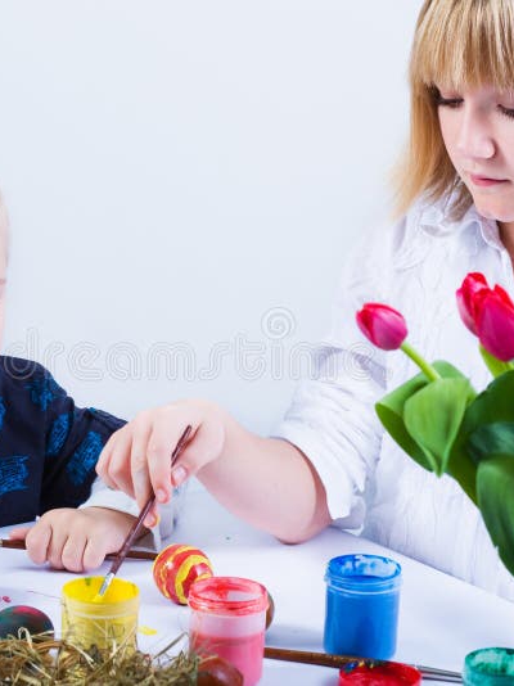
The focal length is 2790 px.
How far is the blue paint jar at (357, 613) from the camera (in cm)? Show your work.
Edges: (363, 553), (363, 658)
True size parallel to the image plane ~ 5.5 cm
Size in pixels = 658 - 553 = 105 px
Distance from the camera = focal length * true size / size in pixels = 2790 * 5.5 / 105 = 146.1 cm
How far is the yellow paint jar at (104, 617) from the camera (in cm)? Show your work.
Edges: (60, 612), (139, 612)
True size parallel to the image plane ~ 4.0 cm
Size in pixels = 139 - 60 = 79 px
Distance from the camera = focal length * true size / size in pixels = 2790 * 4.0 / 79 = 141.3 cm
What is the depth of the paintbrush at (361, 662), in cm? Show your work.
Edges: (264, 651), (462, 677)
True size parallel to the image plane ~ 10.3 cm
Size in pixels = sqrt((462 - 264)**2 + (677 - 651)**2) = 200 px
Distance from the camera = focal length * true size / size in pixels = 2790 * 10.3 / 200 = 143.7 cm
